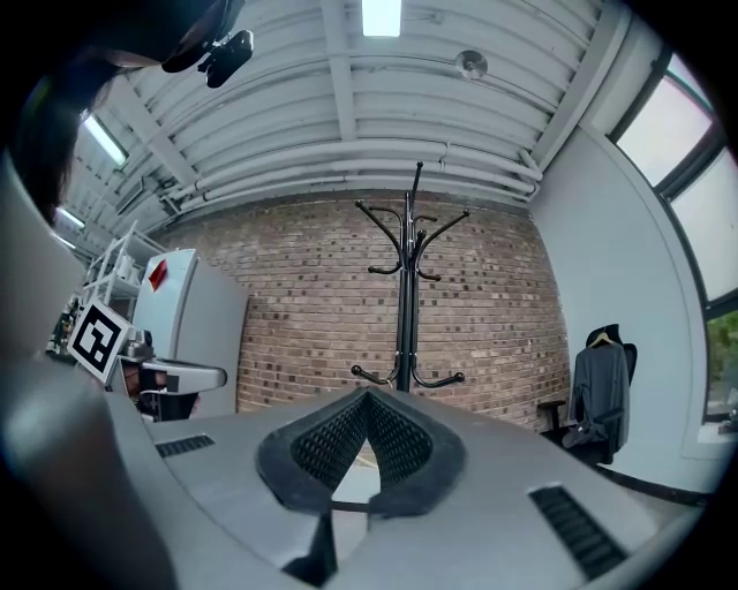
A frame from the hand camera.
Operator: I need to know if the spot at column 473, row 239 is closer than 2400mm to the camera. Answer yes or no.
Robot: yes
Operator: What distance separates the spot at column 280, row 236 from the rack at column 405, row 301? Answer in a sentence. Write "skip" for anything that's not in the picture.
Robot: The Euclidean distance from the spot at column 280, row 236 to the rack at column 405, row 301 measures 1303mm.
Operator: Report the depth value at the spot at column 314, row 242. Answer in a sentence.
Robot: Looking through the camera, the spot at column 314, row 242 is about 1296mm away.
